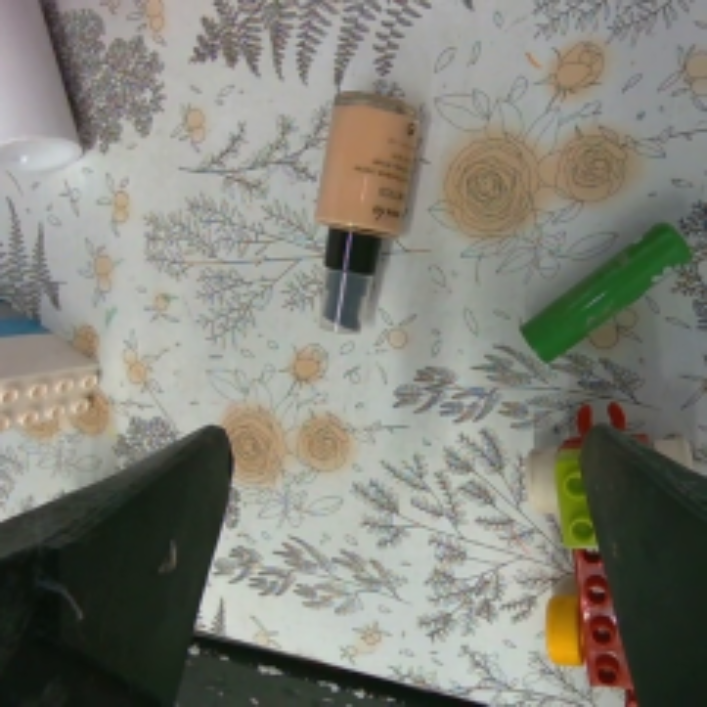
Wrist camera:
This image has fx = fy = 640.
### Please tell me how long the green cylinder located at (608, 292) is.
0.068 meters

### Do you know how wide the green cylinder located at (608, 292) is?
0.018 meters

